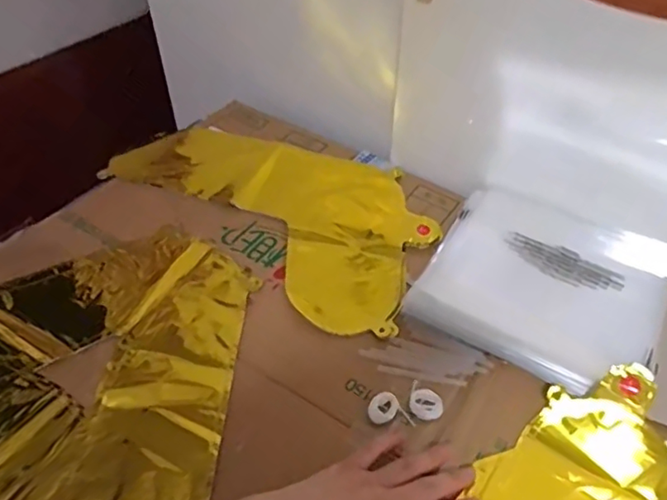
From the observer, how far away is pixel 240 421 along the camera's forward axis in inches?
19.04

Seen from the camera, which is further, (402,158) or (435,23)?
(402,158)

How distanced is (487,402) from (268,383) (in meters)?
0.190

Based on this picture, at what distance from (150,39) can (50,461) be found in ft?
2.721

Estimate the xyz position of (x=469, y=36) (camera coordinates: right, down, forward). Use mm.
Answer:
(136, -213, 563)

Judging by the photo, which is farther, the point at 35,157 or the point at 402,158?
the point at 35,157

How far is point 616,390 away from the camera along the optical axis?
460 millimetres

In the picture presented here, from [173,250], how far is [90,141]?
60.0cm

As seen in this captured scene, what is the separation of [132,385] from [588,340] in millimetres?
461

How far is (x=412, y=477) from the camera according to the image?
1.432 ft

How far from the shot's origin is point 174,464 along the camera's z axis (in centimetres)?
46.2

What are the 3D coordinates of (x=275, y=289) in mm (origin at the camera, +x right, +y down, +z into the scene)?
(-56, 39, 582)

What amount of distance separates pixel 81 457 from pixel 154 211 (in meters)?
0.283

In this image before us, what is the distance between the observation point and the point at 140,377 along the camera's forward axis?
1.688 feet

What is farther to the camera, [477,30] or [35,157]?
[35,157]

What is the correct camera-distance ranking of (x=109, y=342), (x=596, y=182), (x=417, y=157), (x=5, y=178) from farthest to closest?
(x=5, y=178)
(x=417, y=157)
(x=596, y=182)
(x=109, y=342)

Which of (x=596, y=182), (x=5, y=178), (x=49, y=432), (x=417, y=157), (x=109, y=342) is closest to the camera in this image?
(x=49, y=432)

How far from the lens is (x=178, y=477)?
0.457 metres

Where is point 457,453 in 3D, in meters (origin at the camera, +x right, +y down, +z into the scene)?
(0.100, 0.162, 0.461)

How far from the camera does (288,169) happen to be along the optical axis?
0.699 metres

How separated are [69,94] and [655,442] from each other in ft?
3.307

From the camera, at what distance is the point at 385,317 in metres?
0.555

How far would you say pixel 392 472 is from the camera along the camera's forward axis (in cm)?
43.5
